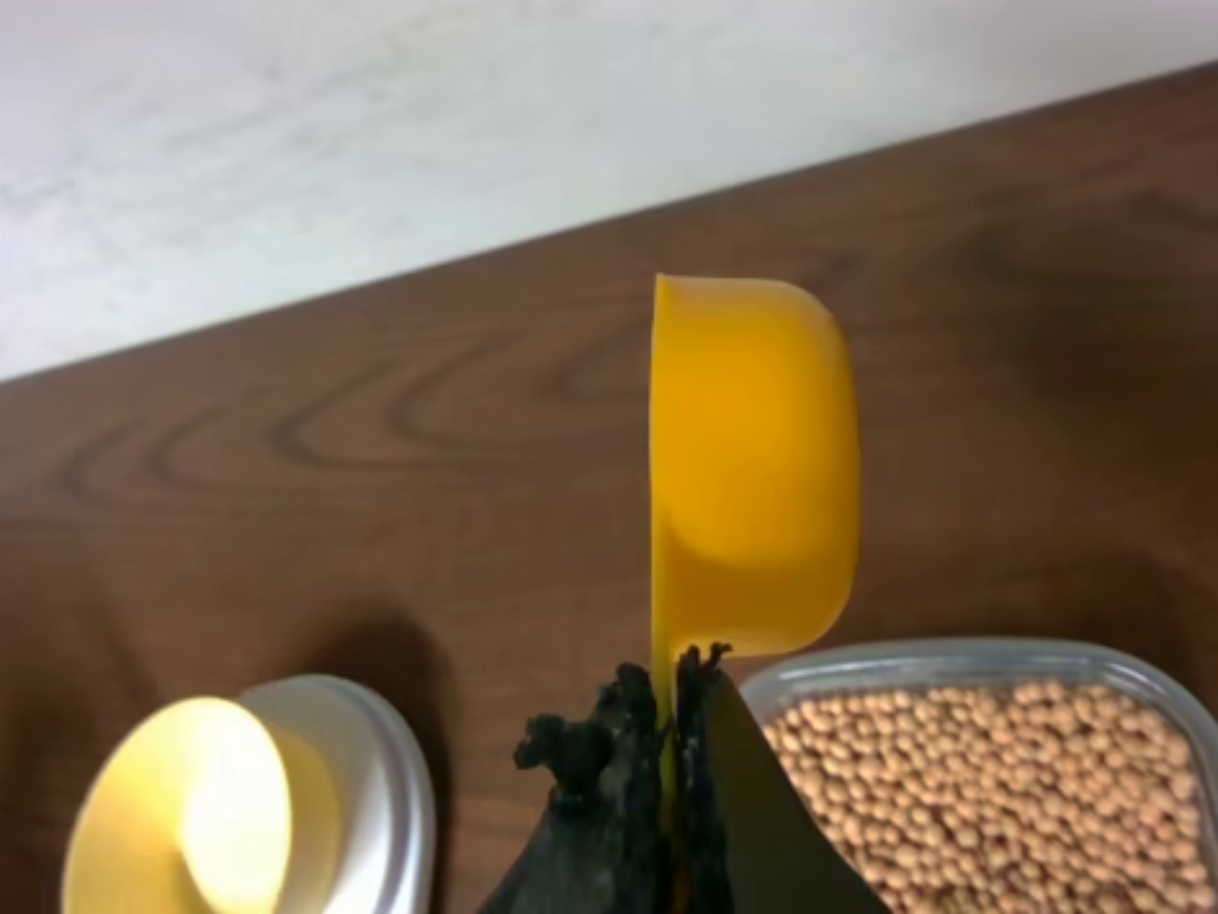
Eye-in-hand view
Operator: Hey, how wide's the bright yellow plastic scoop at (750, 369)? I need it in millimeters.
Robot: The estimated width of the bright yellow plastic scoop at (750, 369) is 26 millimeters.
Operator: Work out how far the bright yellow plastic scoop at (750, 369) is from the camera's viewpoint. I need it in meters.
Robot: The distance between the lens and the bright yellow plastic scoop at (750, 369) is 0.103 meters.
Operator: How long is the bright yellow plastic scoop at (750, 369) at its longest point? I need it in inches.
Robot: The estimated length of the bright yellow plastic scoop at (750, 369) is 1.9 inches.
